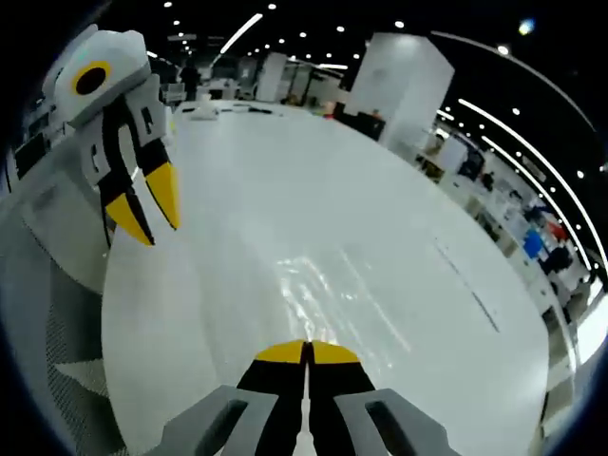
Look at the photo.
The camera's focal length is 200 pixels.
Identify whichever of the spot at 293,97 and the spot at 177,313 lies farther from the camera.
spot at 293,97
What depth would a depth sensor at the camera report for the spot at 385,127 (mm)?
2027
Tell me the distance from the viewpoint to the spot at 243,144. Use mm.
486
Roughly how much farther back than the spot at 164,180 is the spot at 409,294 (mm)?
144
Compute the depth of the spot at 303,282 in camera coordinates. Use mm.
228
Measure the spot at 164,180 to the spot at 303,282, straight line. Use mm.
176
